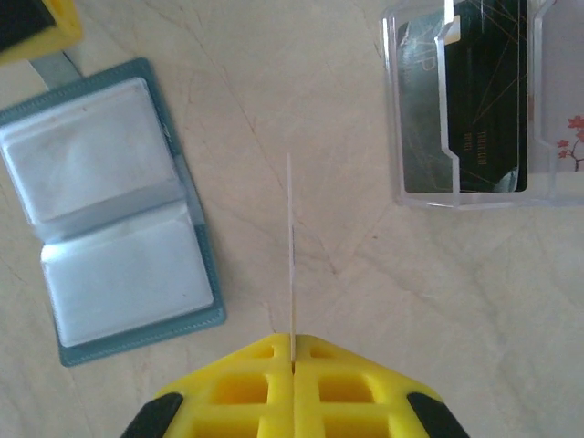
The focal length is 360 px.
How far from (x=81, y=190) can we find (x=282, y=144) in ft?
0.390

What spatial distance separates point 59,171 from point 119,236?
0.051 metres

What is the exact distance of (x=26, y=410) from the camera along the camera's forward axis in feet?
0.802

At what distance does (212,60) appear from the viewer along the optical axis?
7.86 inches

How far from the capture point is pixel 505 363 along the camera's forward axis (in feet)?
0.714

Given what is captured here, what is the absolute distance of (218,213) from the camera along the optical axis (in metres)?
0.214

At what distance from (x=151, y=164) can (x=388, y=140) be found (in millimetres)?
134

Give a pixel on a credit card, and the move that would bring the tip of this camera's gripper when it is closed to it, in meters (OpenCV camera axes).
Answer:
[291,246], offset (0.001, -0.019, 0.121)

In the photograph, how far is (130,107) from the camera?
0.652ft

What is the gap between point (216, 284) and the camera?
203 millimetres

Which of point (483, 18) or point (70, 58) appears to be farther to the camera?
point (70, 58)

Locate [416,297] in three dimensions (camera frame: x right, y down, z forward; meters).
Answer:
(0.077, 0.046, 0.214)

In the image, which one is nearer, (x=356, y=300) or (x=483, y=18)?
(x=483, y=18)

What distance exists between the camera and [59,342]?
20.7 centimetres

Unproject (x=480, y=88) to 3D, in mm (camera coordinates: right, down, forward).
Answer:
(88, -60, 162)

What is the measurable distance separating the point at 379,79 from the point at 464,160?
0.210 feet

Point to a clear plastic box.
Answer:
[474, 100]

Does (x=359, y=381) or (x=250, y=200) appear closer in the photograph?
(x=359, y=381)

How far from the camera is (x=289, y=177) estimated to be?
0.676 ft
